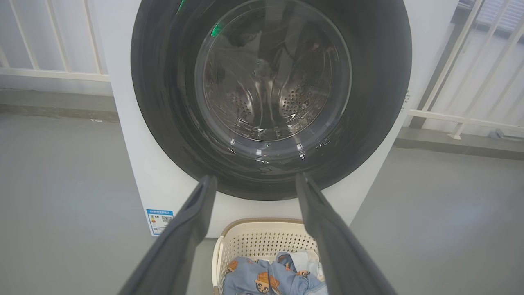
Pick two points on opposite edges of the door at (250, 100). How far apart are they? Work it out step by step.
True size: about 45.8 cm
Endpoints: (136, 100), (403, 100)
Size in the image = 403 - 136 = 267 px
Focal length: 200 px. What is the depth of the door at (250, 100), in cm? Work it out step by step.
Depth = focal length * true size / size in the image = 200 * 45.8 / 267 = 34.3 cm
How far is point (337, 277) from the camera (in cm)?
6.2
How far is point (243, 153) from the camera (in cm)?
44.6
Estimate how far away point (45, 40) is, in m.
0.92
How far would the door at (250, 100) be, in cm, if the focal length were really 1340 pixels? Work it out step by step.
Depth = focal length * true size / size in the image = 1340 * 45.8 / 267 = 229.9 cm
